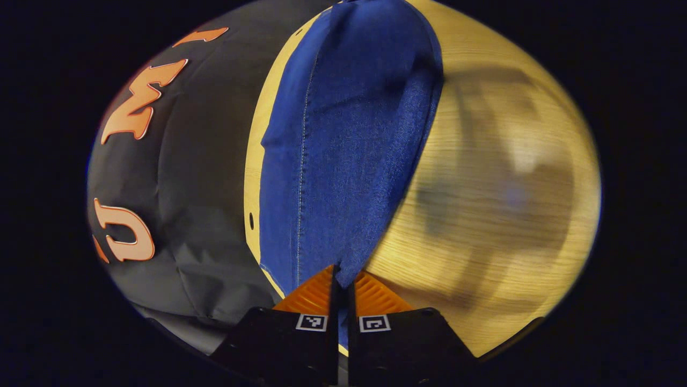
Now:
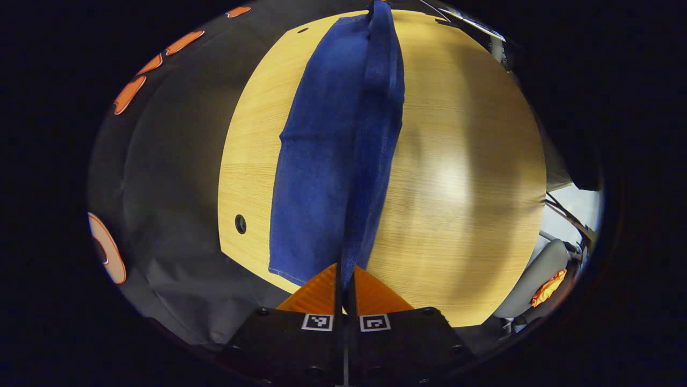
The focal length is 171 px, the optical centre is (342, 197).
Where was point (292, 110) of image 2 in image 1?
[272, 115]
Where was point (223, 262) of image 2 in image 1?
[246, 251]
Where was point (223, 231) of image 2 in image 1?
[246, 225]
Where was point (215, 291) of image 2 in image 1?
[234, 276]
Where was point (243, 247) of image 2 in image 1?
[252, 241]
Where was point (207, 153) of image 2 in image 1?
[231, 158]
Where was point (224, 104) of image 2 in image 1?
[242, 113]
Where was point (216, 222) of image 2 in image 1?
[242, 217]
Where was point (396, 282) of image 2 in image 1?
hidden
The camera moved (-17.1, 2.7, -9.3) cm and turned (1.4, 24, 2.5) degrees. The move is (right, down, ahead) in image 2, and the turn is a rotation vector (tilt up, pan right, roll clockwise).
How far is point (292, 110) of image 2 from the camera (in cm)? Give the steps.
In image 1: (272, 115)
Lens distortion: too large to triangulate
Depth ≈ 32.3 cm
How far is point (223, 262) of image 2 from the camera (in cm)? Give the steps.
In image 1: (246, 251)
Lens distortion: too large to triangulate
Depth ≈ 50.1 cm
